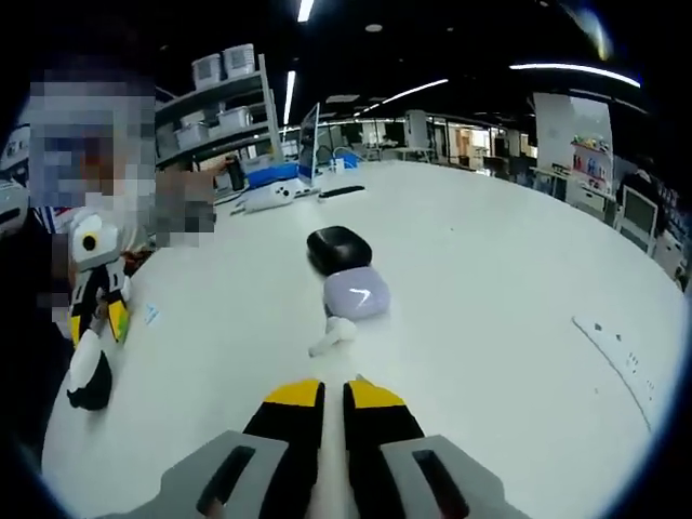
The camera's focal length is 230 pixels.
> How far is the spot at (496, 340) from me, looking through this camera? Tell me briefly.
The spot at (496, 340) has a depth from the camera of 0.129 m.
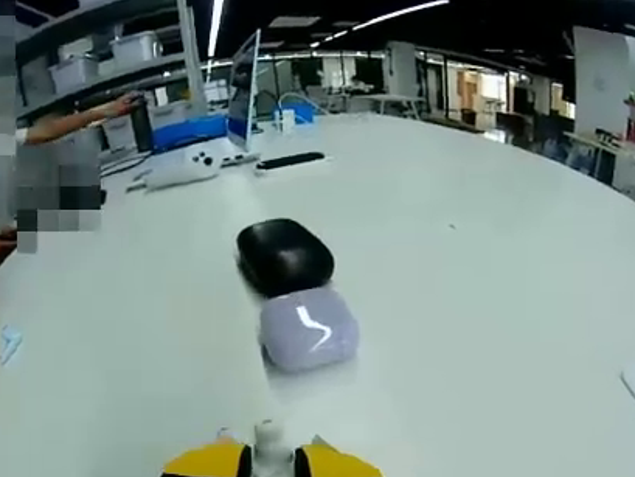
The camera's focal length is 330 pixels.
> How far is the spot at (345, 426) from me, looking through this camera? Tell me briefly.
The spot at (345, 426) has a depth from the camera of 0.125 m.
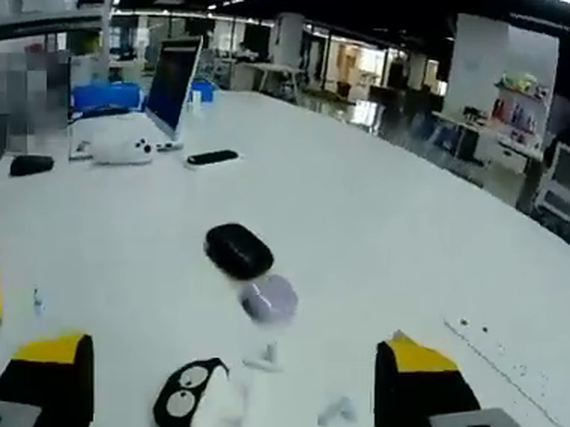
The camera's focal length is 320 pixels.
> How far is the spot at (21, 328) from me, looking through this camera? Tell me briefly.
The spot at (21, 328) has a depth from the camera of 0.207 m.
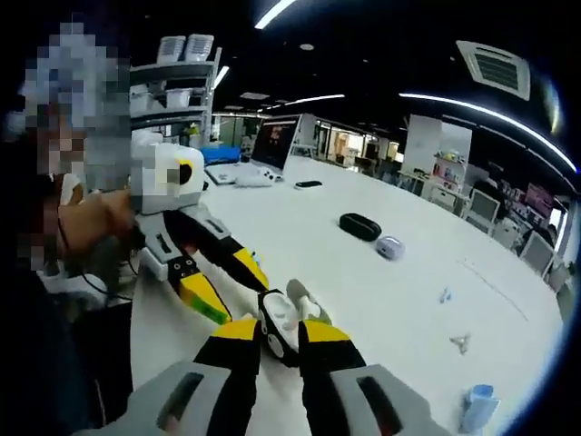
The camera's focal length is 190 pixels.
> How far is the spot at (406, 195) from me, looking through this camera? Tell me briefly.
The spot at (406, 195) has a depth from the camera of 0.797 m.
